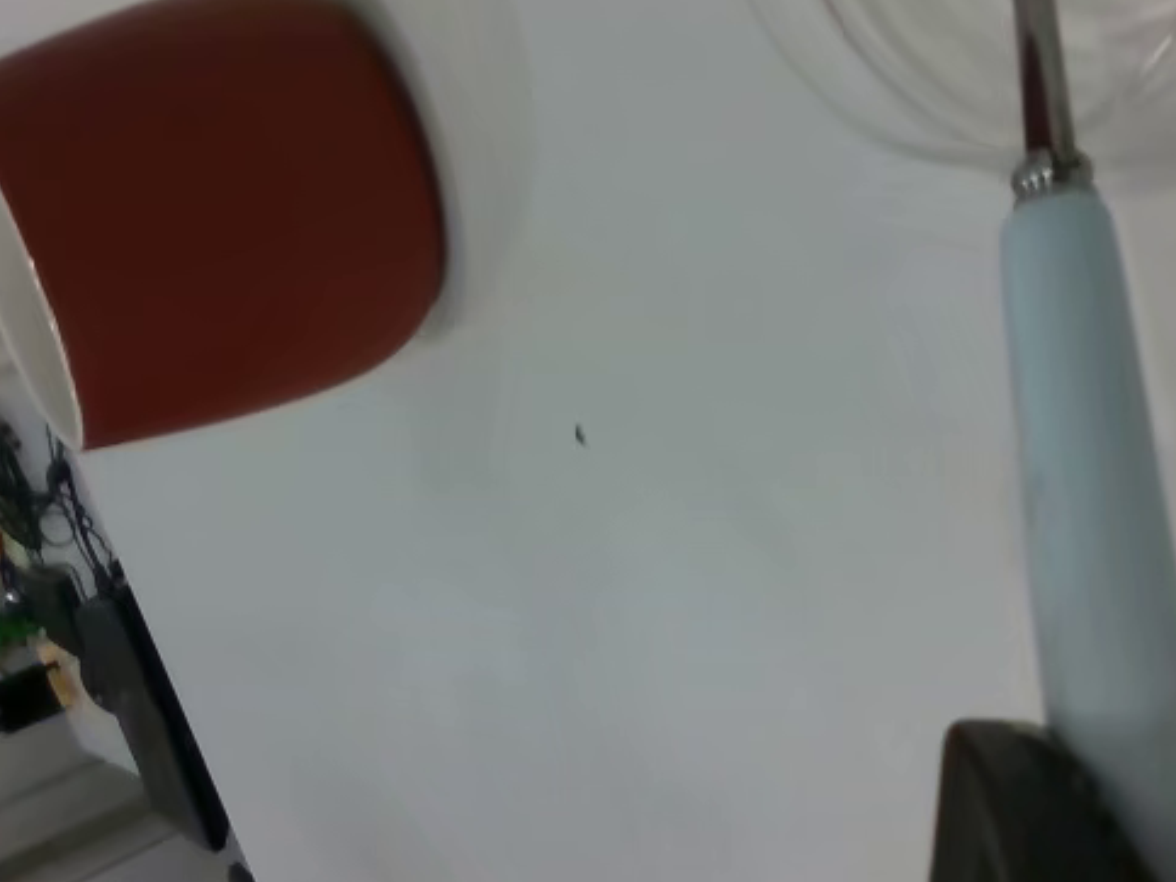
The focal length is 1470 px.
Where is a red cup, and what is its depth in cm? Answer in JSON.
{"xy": [195, 193], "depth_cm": 29.6}
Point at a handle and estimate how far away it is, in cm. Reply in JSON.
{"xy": [1111, 630], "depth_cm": 11.7}
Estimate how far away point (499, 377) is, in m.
0.34
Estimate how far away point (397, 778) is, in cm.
54.8
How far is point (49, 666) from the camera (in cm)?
245.3
